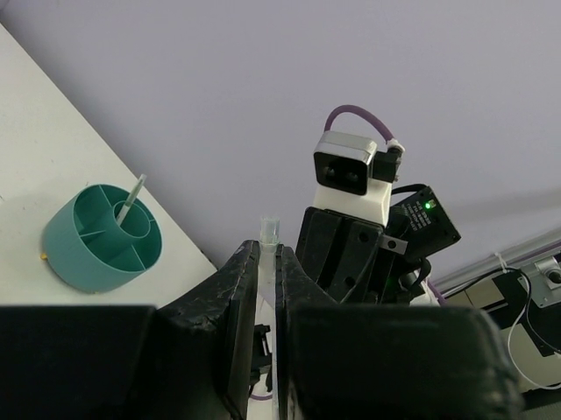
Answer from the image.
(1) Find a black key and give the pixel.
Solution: The camera can't see the black key from here.
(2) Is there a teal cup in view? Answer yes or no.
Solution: yes
